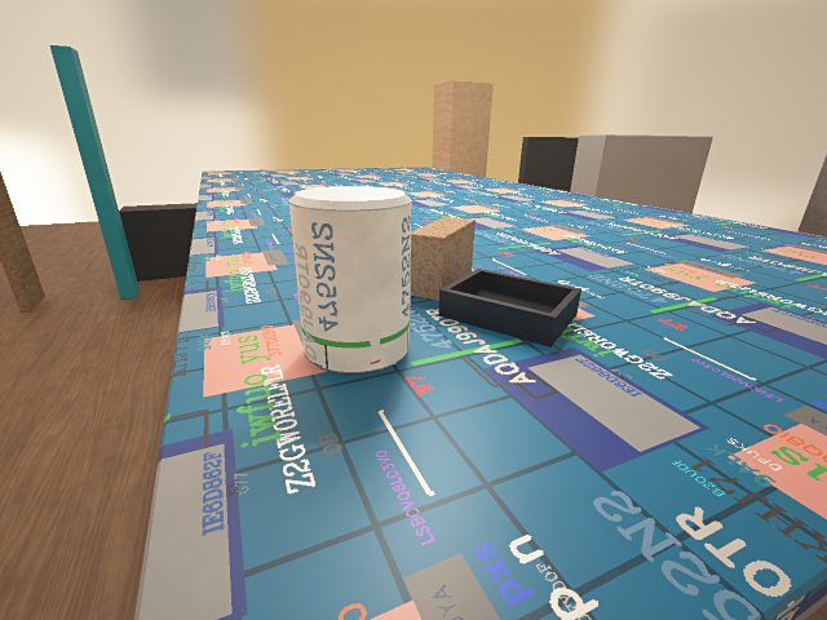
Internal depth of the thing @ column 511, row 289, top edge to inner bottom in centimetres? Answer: 1.9 cm
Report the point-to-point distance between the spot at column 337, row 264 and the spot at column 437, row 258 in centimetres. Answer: 15.4 cm
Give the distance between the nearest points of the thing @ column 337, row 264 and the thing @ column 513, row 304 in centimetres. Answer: 5.1 cm
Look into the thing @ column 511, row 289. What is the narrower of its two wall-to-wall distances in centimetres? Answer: 6.3 cm
